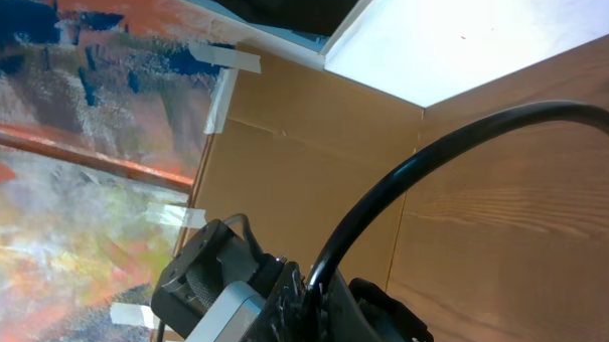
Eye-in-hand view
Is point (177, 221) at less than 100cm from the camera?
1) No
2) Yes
2) Yes
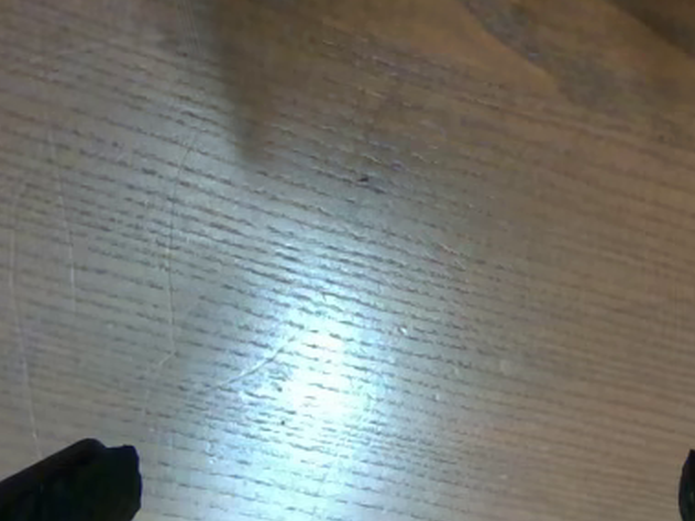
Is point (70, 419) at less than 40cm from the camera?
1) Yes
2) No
1) Yes
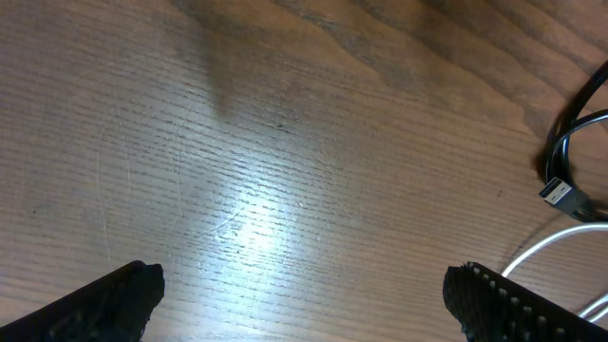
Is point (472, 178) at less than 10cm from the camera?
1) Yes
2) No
2) No
